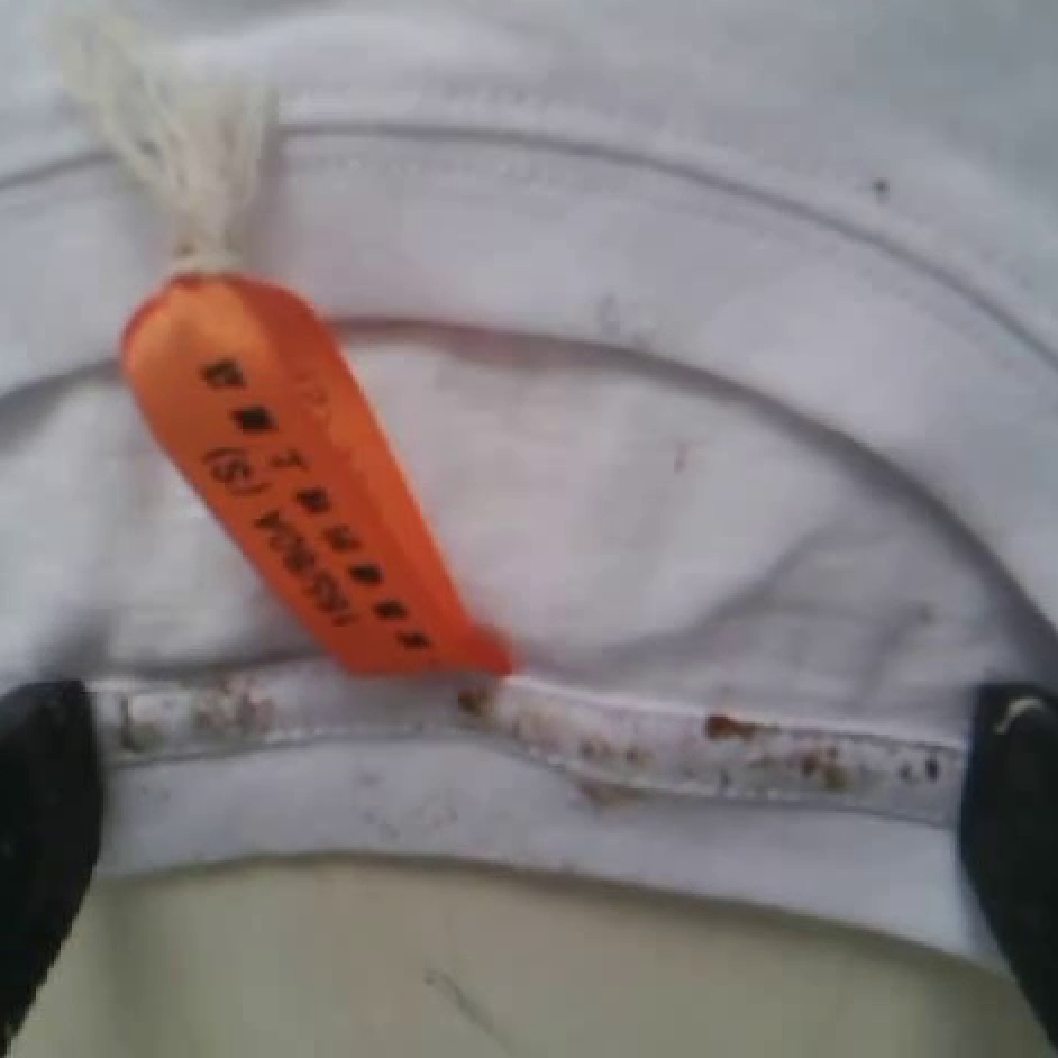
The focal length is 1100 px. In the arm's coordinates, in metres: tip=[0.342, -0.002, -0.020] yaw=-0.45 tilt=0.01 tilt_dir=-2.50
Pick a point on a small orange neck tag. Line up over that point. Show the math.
Small orange neck tag: pixel (306, 506)
Where the gripper would land: (541, 764)
Gap right in the image ≈ -0.021 m
Gap up in the image ≈ 0.033 m
Image right, in the arm's axes = (cos(yaw), sin(yaw)) = (cos(-0.45), sin(-0.45)) = (0.900, -0.435)
Image up, in the arm's axes = (-sin(yaw), cos(yaw)) = (0.435, 0.900)
Move = gap right × image right + gap up × image up = -0.021 × (0.900, -0.435) + 0.033 × (0.435, 0.900) = (-0.005, 0.039) m
New position = tip + move = (0.342, -0.002) + (-0.005, 0.039) = (0.337, 0.037) m
Distance to move = √((-0.005)² + 0.039²) = 0.039 m
Lined up before moving (within 0.02 m)? 0.039 ≥ 0.02, so no
